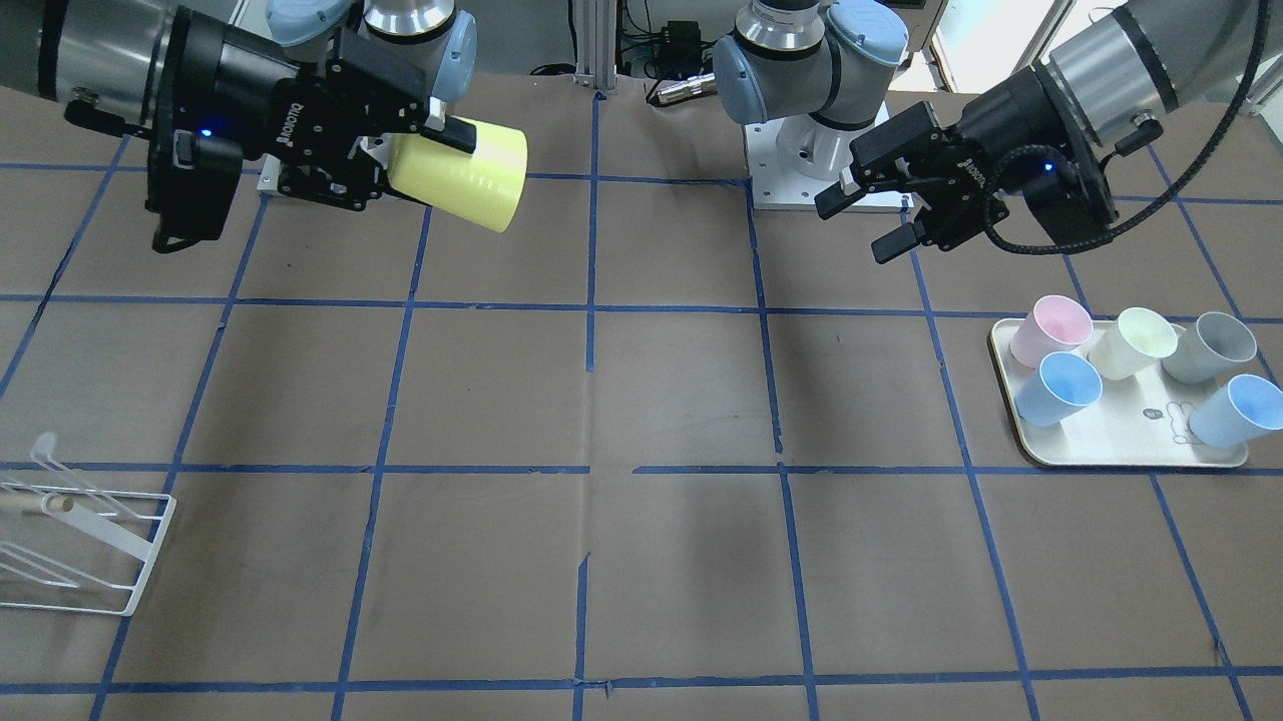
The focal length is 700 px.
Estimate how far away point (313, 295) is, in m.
0.953
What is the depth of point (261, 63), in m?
0.405
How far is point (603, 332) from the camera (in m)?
0.951
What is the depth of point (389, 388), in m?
0.898
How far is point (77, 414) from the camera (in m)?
0.857
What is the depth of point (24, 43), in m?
0.350
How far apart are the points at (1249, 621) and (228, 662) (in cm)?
112.6
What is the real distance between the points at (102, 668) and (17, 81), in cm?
62.5
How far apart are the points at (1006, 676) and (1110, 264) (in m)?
0.648
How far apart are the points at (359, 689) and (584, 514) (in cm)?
29.3
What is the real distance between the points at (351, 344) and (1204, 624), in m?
1.084
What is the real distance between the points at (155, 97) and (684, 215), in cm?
76.0
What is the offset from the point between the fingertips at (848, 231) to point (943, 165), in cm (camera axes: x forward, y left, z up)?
-7.3, -4.7, 3.3
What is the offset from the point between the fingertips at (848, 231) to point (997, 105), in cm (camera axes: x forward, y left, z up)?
-10.1, -7.1, 6.5
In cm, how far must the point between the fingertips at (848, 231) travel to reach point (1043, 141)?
15.3
